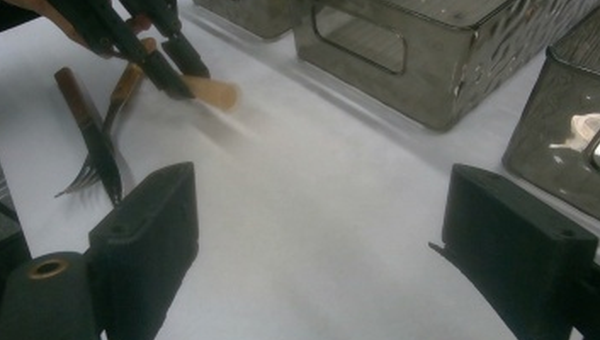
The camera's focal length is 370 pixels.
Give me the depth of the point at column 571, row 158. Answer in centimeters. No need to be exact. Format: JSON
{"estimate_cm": 18}
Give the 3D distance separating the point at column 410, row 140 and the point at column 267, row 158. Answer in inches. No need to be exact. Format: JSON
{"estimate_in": 4}
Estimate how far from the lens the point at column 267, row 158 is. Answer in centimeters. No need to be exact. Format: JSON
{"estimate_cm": 25}
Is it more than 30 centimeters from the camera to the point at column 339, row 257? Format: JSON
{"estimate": false}
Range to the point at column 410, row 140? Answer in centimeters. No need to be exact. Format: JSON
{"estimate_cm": 24}
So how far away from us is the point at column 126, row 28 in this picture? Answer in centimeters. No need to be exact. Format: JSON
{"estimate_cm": 23}
